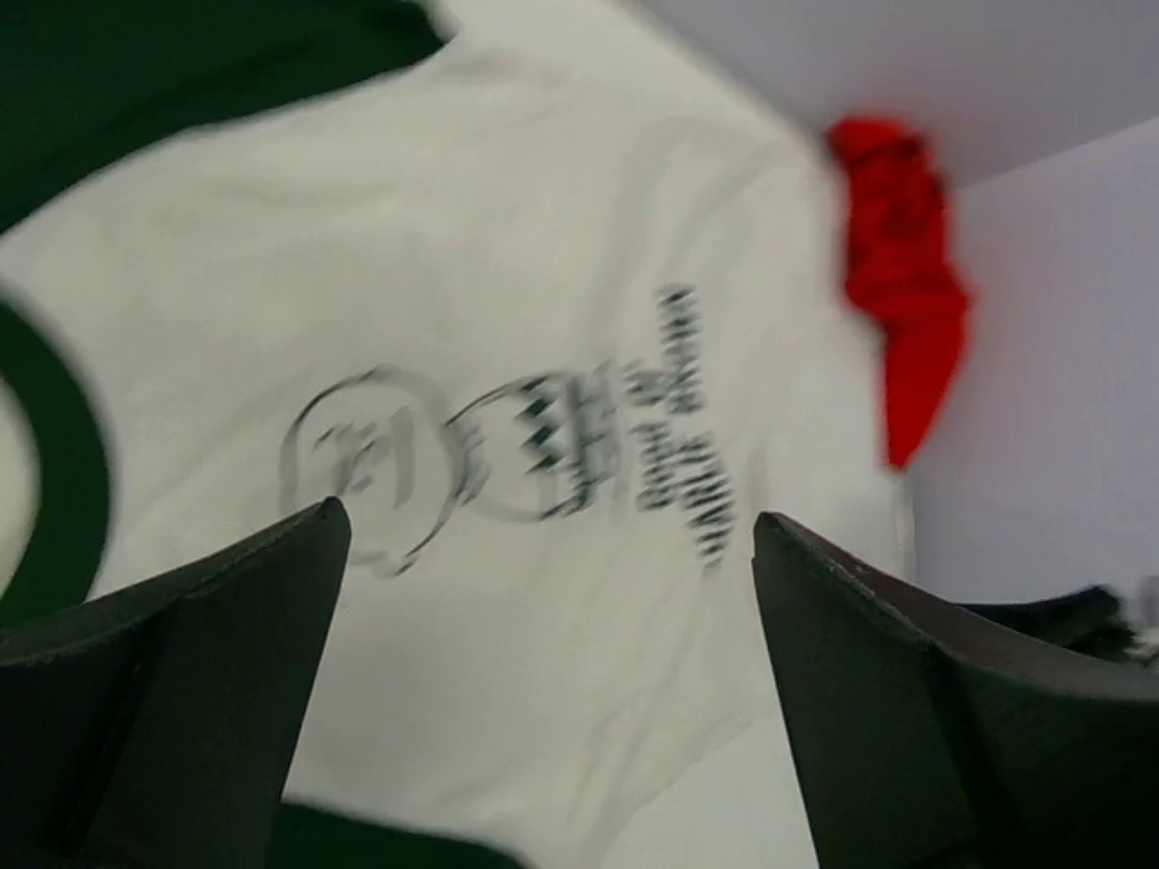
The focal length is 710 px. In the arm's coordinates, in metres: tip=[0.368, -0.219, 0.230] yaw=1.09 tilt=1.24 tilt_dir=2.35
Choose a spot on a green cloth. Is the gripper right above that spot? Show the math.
Green cloth: at (102, 76)
Where the gripper would land: (239, 561)
Gap right in the image ≈ -0.079 m
Gap up in the image ≈ 0.188 m
Image right, in the arm's axes = (cos(yaw), sin(yaw)) = (cos(1.09), sin(1.09)) = (0.462, 0.887)
Image up, in the arm's axes = (-sin(yaw), cos(yaw)) = (-0.887, 0.462)
Move = gap right × image right + gap up × image up = -0.079 × (0.462, 0.887) + 0.188 × (-0.887, 0.462) = (-0.203, 0.017) m
New position = tip + move = (0.368, -0.219) + (-0.203, 0.017) = (0.165, -0.202) m
Distance to move = √((-0.203)² + 0.017²) = 0.204 m
Lined up (within 0.02 m)? 0.204 ≥ 0.02, so no
